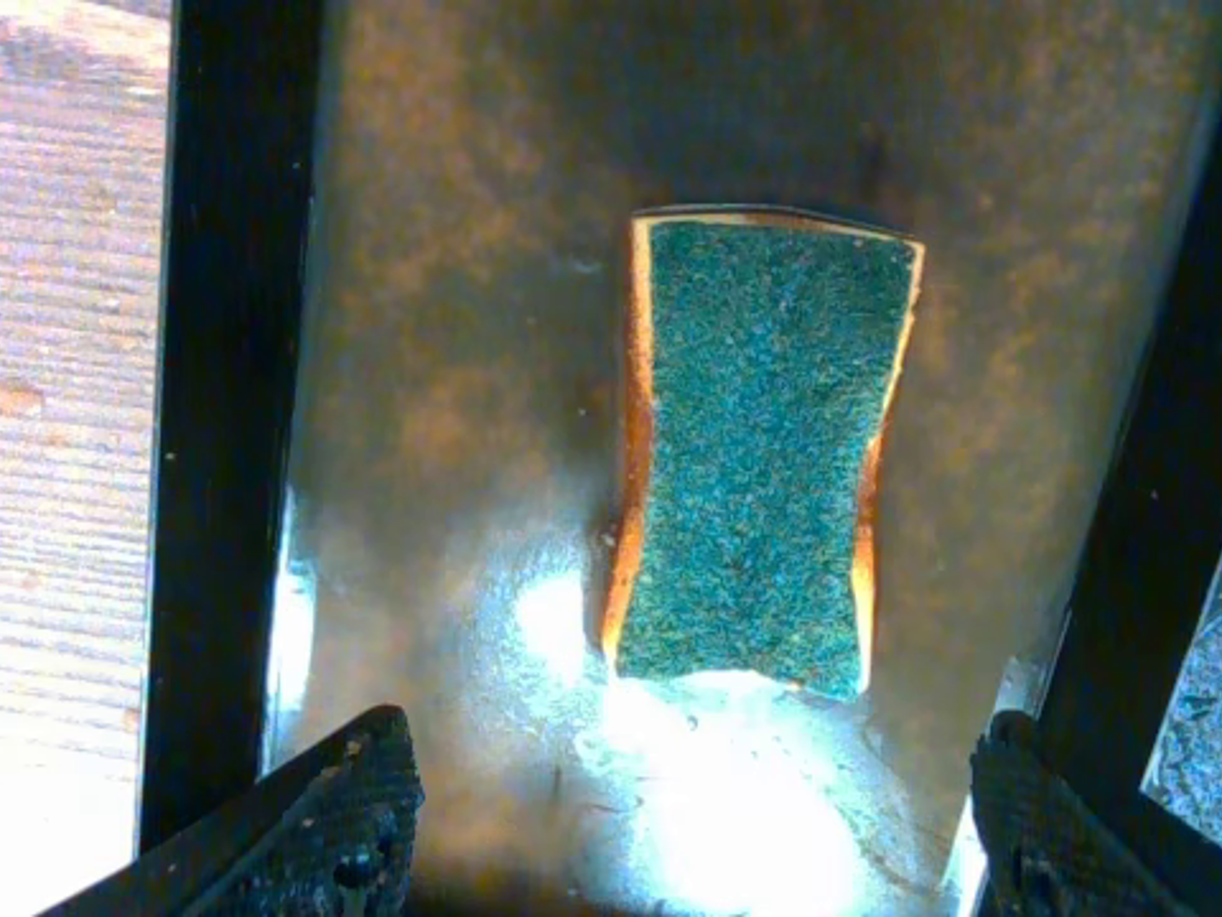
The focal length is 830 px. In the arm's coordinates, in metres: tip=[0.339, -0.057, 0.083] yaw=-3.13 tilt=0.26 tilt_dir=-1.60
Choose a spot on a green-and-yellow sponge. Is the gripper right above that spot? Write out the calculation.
Green-and-yellow sponge: at (752, 447)
Going straight down, the gripper lands at: (688, 577)
Offset right in the picture ≈ 0.012 m
Offset up in the picture ≈ 0.025 m
Picture right, in the arm's axes = (cos(yaw), sin(yaw)) = (cos(-3.13), sin(-3.13)) = (-1.000, -0.012)
Picture up, in the arm's axes = (-sin(yaw), cos(yaw)) = (0.012, -1.000)
Move = offset right * picture right + offset up * picture up = 0.012 * (-1.000, -0.012) + 0.025 * (0.012, -1.000) = (-0.012, -0.025) m
Target = tip + move = (0.339, -0.057) + (-0.012, -0.025) = (0.327, -0.082) m
Distance to move = sqrt((-0.012)^2 + (-0.025)^2) = 0.028 m
Lined up (within 0.02 m)? 0.028 >= 0.02, so no
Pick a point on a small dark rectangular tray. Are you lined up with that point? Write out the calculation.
Small dark rectangular tray: at (439, 383)
Going straight down, the gripper lands at: (688, 577)
Offset right in the picture ≈ -0.053 m
Offset up in the picture ≈ 0.034 m
Picture right, in the arm's axes = (cos(yaw), sin(yaw)) = (cos(-3.13), sin(-3.13)) = (-1.000, -0.012)
Picture up, in the arm's axes = (-sin(yaw), cos(yaw)) = (0.012, -1.000)
Move = offset right * picture right + offset up * picture up = -0.053 * (-1.000, -0.012) + 0.034 * (0.012, -1.000) = (0.053, -0.033) m
Target = tip + move = (0.339, -0.057) + (0.053, -0.033) = (0.392, -0.090) m
Distance to move = sqrt(0.053^2 + (-0.033)^2) = 0.062 m
Lined up (within 0.02 m)? 0.062 >= 0.02, so no
